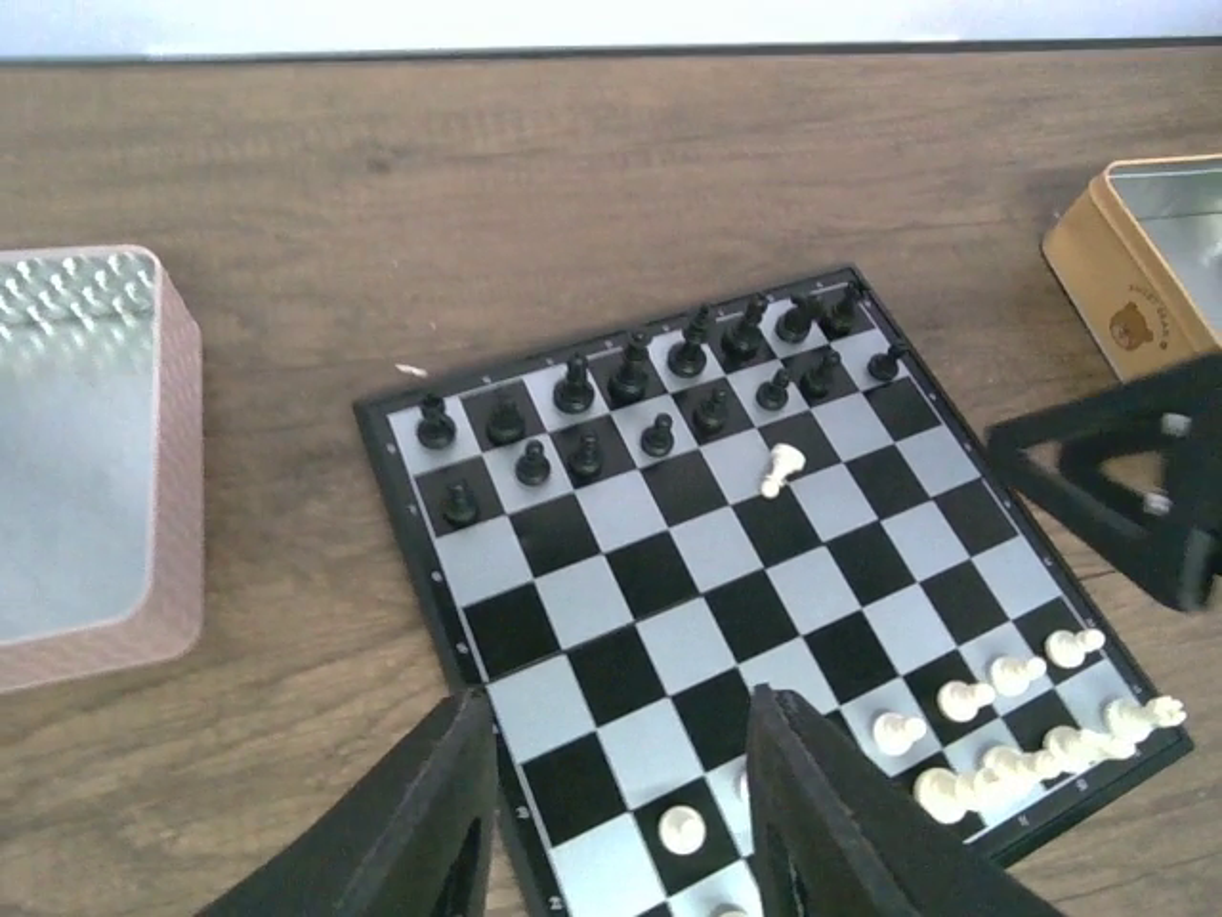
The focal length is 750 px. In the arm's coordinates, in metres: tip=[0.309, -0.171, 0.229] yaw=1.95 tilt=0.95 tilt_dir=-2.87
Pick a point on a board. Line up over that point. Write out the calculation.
Board: pixel (617, 606)
Where the gripper would land: (548, 828)
Offset right in the picture ≈ 0.027 m
Offset up in the picture ≈ 0.083 m
Picture right, in the arm's axes = (cos(yaw), sin(yaw)) = (cos(1.95), sin(1.95)) = (-0.370, 0.929)
Picture up, in the arm's axes = (-sin(yaw), cos(yaw)) = (-0.929, -0.370)
Move = offset right * picture right + offset up * picture up = 0.027 * (-0.370, 0.929) + 0.083 * (-0.929, -0.370) = (-0.087, -0.006) m
Goal = tip + move = (0.309, -0.171) + (-0.087, -0.006) = (0.222, -0.177) m
Distance to move = sqrt((-0.087)^2 + (-0.006)^2) = 0.087 m
Lined up before the move (within 0.02 m)? 0.087 >= 0.02, so no
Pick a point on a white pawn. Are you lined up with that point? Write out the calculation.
White pawn: pixel (1066, 648)
Where the gripper would land: (548, 828)
Offset right in the picture ≈ 0.222 m
Offset up in the picture ≈ 0.069 m
Picture right, in the arm's axes = (cos(yaw), sin(yaw)) = (cos(1.95), sin(1.95)) = (-0.370, 0.929)
Picture up, in the arm's axes = (-sin(yaw), cos(yaw)) = (-0.929, -0.370)
Move = offset right * picture right + offset up * picture up = 0.222 * (-0.370, 0.929) + 0.069 * (-0.929, -0.370) = (-0.146, 0.181) m
Goal = tip + move = (0.309, -0.171) + (-0.146, 0.181) = (0.163, 0.010) m
Distance to move = sqrt((-0.146)^2 + 0.181^2) = 0.233 m
Lined up (within 0.02 m)? 0.233 >= 0.02, so no
